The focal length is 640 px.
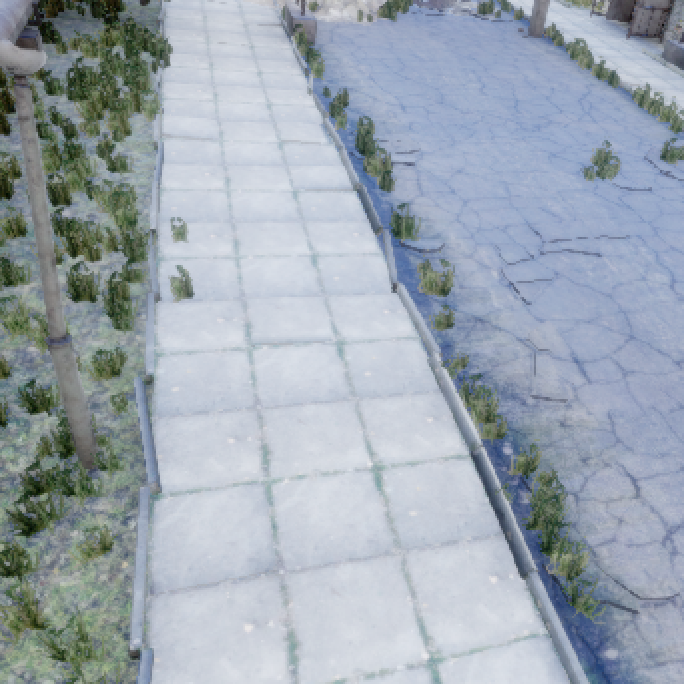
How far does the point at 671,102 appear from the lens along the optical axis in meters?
17.1

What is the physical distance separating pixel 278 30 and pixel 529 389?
582 inches

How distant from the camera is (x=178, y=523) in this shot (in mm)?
5562

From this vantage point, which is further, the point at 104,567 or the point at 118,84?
the point at 118,84

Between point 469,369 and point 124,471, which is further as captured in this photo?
point 469,369

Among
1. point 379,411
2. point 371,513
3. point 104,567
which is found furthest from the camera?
point 379,411

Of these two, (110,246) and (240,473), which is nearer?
(240,473)

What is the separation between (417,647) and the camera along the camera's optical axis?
4662 millimetres

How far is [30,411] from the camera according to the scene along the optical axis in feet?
21.5

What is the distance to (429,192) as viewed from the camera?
11.2 m

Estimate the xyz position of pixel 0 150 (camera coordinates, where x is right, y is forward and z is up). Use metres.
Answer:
(-5.05, 11.22, 2.83)

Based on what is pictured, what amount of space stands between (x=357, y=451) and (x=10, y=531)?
289 centimetres

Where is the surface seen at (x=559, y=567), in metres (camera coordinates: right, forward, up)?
(1.86, 5.06, -1.93)

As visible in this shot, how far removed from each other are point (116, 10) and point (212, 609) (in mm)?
17343

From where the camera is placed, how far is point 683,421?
6.78 metres

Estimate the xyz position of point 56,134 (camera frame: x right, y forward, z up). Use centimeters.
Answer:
(-439, 1158, 321)

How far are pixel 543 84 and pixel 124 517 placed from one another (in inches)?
627

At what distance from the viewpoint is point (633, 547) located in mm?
5388

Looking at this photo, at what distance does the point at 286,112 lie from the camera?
1367 centimetres

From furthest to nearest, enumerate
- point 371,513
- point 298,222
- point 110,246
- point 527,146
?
point 527,146, point 298,222, point 110,246, point 371,513

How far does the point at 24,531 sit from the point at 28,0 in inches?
472

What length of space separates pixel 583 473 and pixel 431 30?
1795cm

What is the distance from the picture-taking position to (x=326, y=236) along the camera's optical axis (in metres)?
9.74
